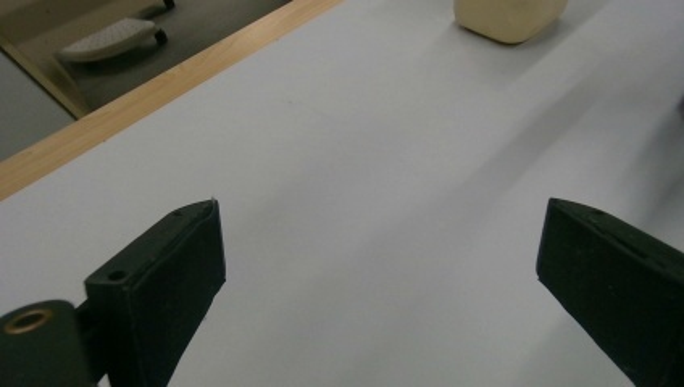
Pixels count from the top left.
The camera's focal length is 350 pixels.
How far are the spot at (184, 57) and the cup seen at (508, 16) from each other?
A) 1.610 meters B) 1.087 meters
A
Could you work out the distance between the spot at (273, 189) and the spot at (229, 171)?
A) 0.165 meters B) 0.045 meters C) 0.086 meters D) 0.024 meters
B
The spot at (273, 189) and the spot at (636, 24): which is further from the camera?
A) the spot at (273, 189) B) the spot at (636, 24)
B
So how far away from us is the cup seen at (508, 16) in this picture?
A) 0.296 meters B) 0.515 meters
A
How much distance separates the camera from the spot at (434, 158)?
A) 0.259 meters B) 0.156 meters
A
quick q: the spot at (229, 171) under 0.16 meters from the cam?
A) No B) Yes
A
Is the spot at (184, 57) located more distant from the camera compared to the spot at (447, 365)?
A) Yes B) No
A
